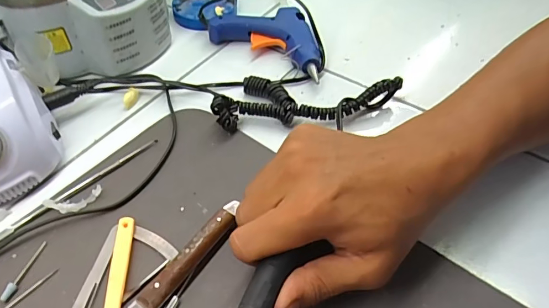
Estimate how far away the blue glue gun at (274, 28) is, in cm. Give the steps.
Endpoints: (207, 18), (323, 62)
Actual size ≈ 13.3 cm
Size in pixels = √((323 − 207)² + (62 − 18)²) = 124 px
Focal length ≈ 420 px
Depth = focal length × actual size ÷ size in pixels = 420 × 13.3 ÷ 124 = 45.0 cm
